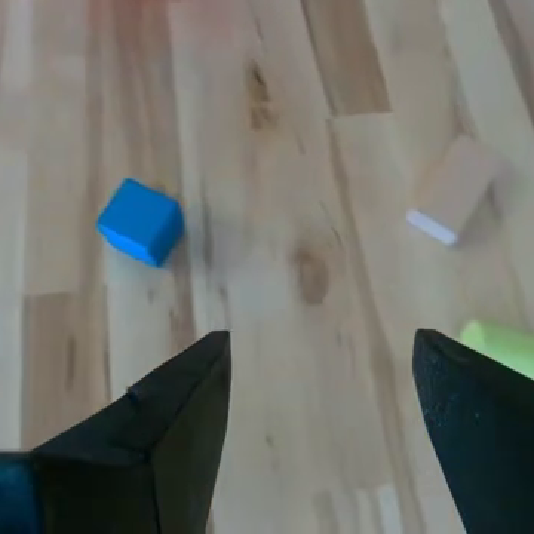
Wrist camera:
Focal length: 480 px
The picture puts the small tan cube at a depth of 27 centimeters.
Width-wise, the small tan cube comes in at 3 centimeters.
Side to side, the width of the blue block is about 4 centimeters.
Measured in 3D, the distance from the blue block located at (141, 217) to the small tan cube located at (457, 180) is 17 centimeters.
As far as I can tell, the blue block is 24 centimeters from the camera.
